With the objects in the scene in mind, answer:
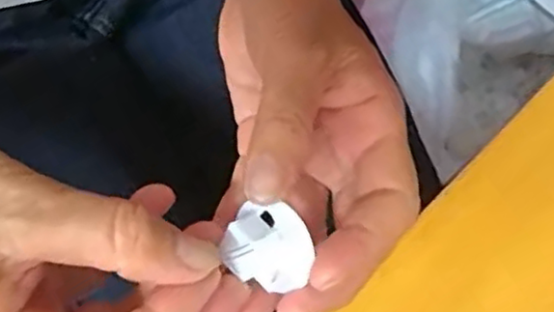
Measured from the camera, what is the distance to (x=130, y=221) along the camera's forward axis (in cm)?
18.6

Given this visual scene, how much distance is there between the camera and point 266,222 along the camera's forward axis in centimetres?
22.8

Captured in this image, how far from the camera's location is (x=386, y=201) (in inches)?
9.19

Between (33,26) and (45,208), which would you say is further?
(33,26)

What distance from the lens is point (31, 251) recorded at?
180 mm

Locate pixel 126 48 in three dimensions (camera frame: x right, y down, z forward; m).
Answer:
(-0.094, -0.067, 0.397)

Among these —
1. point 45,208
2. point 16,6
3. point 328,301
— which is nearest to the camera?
point 45,208

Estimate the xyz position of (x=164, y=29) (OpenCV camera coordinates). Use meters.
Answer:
(-0.071, -0.079, 0.402)

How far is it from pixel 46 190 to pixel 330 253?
9.1cm

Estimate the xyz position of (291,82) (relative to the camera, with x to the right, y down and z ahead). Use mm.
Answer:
(5, -26, 235)

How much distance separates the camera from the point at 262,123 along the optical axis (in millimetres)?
230

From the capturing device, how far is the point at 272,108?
0.231 meters

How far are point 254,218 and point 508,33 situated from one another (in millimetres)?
531

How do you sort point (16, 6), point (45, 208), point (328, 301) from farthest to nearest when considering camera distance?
1. point (16, 6)
2. point (328, 301)
3. point (45, 208)

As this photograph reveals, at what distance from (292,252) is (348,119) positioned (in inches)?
2.36

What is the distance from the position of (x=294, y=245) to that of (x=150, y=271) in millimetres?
51

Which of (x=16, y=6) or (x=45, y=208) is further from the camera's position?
(x=16, y=6)

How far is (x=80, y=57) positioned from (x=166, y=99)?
0.193ft

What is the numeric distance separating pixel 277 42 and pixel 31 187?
108 mm

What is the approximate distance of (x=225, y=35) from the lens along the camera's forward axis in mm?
285

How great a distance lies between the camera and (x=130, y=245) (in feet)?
0.610

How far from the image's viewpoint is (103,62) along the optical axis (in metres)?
0.392
